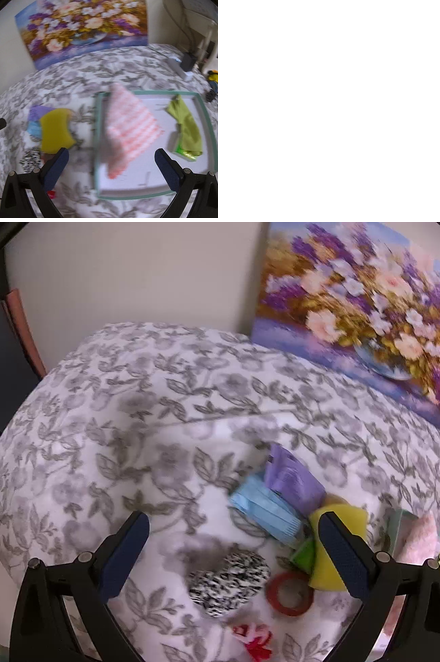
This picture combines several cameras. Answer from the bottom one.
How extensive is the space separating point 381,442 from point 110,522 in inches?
18.20

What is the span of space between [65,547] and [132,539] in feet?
0.762

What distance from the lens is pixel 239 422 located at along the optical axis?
30.4cm

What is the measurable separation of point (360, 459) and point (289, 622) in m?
0.267

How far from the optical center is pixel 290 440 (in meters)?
0.300

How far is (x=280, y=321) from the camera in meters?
0.385

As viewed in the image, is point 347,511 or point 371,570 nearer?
point 371,570

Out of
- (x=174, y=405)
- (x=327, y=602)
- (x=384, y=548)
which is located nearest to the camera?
(x=327, y=602)

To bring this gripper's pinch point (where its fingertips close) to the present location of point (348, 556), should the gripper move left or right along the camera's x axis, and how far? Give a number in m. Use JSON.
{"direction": "right", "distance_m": 0.048}

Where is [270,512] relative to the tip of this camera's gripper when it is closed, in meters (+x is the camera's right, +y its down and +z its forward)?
(0.048, 0.036, 0.092)

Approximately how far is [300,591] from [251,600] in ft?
0.200

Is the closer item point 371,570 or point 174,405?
point 371,570

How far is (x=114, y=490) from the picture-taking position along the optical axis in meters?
0.254

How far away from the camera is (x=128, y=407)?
335 millimetres

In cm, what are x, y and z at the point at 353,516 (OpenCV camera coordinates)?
(15.0, 8.2, 18.8)

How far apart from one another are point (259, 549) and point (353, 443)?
0.765 ft

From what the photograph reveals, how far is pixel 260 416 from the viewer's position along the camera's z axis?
308mm

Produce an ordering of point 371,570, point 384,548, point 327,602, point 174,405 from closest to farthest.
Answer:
1. point 371,570
2. point 327,602
3. point 384,548
4. point 174,405

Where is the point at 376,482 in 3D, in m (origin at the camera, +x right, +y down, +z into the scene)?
(0.251, 0.062, 0.262)

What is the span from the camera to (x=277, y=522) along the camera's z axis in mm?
214

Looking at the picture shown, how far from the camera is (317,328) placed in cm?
36.2

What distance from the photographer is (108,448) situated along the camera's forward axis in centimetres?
29.0

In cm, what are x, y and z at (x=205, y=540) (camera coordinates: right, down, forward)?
(-1.8, 11.5, 22.5)

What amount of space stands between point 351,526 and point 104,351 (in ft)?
2.017

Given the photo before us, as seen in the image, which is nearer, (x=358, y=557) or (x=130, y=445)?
(x=358, y=557)

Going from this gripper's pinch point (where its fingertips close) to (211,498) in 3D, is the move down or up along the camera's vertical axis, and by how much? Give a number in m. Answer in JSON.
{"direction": "down", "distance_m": 0.028}

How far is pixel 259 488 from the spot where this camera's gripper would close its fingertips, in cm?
11.7
